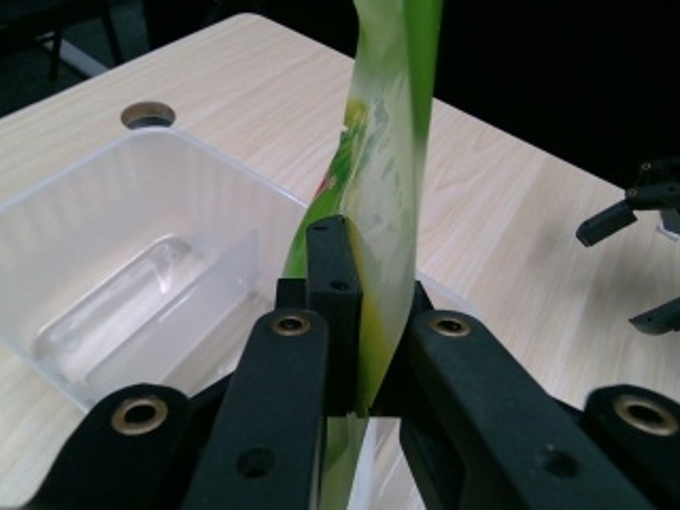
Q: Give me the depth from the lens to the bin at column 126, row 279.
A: 0.309 m
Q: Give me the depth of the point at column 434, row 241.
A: 0.392 m
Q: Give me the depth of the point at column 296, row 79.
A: 0.508 m
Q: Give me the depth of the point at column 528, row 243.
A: 0.413 m
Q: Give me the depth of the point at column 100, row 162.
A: 0.260 m
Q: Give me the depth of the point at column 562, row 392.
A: 0.324 m
